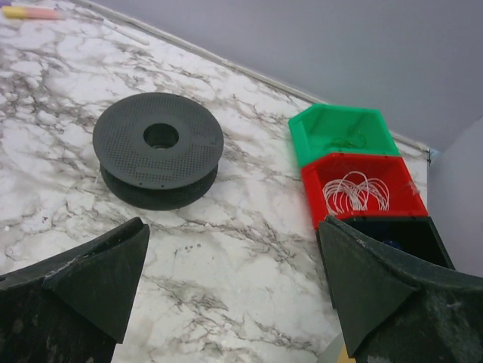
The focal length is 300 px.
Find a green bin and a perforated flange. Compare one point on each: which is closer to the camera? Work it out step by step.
Green bin: pixel (326, 128), depth ≈ 62.2 cm
Perforated flange: pixel (158, 141), depth ≈ 49.7 cm
Compare the depths: 49.7 < 62.2
Closer to the camera: perforated flange
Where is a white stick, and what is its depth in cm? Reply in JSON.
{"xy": [128, 33], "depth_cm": 70.6}
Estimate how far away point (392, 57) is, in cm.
59.6
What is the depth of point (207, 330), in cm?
39.0
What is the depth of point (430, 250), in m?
0.458
